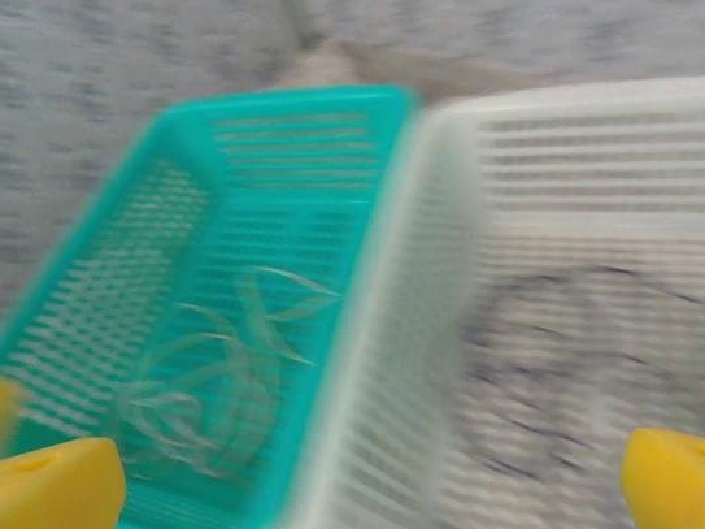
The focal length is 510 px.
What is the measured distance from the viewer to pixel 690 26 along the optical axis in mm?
411

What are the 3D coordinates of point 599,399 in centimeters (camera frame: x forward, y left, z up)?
(30.8, -15.3, -8.4)

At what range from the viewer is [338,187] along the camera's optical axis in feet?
1.573

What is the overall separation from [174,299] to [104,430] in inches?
4.90

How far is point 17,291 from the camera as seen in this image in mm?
597

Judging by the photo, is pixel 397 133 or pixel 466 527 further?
pixel 397 133

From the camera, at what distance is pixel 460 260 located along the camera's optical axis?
37.7 centimetres

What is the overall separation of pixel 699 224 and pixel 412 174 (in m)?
0.210

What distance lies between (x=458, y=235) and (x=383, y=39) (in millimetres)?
393

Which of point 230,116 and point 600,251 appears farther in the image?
point 230,116

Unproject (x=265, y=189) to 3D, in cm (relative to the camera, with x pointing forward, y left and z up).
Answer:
(51.5, 8.7, 7.6)

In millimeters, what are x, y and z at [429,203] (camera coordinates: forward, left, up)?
(343, -52, 41)

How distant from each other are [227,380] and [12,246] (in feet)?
1.145

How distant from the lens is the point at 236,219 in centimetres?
51.9

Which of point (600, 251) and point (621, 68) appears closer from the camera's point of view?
point (600, 251)

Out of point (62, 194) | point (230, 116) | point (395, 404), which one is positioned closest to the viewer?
point (395, 404)

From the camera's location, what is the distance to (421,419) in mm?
309

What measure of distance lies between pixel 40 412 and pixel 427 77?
1.626ft

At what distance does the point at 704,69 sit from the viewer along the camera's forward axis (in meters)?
0.429

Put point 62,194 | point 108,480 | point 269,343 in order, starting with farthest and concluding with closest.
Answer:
point 62,194
point 269,343
point 108,480

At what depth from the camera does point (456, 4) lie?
545 mm

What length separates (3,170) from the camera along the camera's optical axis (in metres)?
0.539

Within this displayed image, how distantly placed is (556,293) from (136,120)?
525 millimetres
